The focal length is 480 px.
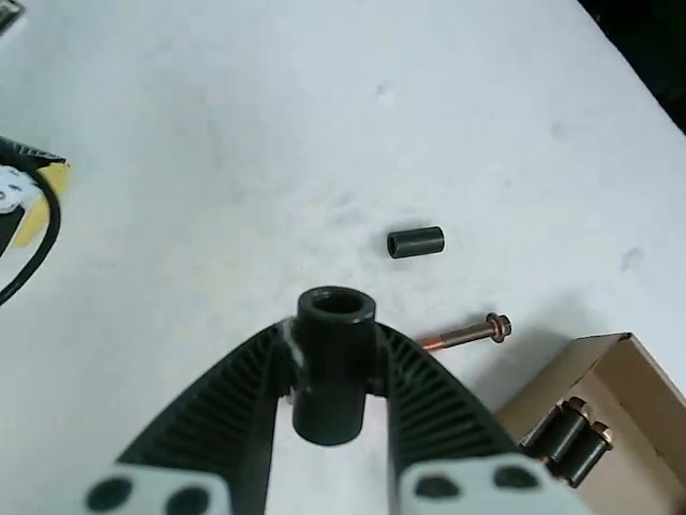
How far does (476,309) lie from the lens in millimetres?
323

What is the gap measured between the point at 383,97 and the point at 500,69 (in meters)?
0.10

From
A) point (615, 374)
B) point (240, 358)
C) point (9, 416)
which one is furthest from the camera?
point (615, 374)

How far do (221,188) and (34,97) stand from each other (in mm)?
125

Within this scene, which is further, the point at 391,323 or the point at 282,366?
the point at 391,323

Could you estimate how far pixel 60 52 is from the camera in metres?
0.31

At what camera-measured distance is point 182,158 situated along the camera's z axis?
0.31m

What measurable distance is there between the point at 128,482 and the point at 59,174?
24.1 centimetres

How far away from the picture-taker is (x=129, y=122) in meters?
0.30

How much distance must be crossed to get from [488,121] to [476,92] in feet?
0.08

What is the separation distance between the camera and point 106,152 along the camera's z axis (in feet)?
0.98

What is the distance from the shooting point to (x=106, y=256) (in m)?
0.28

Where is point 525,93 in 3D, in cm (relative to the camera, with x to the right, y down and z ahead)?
(13.1, -12.5, 37.0)

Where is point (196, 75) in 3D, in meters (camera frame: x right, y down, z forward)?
(-0.104, -0.120, 0.321)

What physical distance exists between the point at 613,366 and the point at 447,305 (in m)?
0.11

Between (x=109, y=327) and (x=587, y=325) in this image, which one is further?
(x=587, y=325)

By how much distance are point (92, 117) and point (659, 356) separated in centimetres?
41.1

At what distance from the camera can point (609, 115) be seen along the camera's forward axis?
0.38 meters

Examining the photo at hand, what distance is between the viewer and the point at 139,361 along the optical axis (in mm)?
276

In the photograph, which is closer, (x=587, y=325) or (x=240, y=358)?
(x=240, y=358)

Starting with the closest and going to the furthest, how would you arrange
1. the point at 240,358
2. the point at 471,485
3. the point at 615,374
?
the point at 471,485
the point at 240,358
the point at 615,374

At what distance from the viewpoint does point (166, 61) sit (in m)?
0.32

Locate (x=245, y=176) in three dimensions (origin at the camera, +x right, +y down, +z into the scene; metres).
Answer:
(-0.069, -0.052, 0.312)
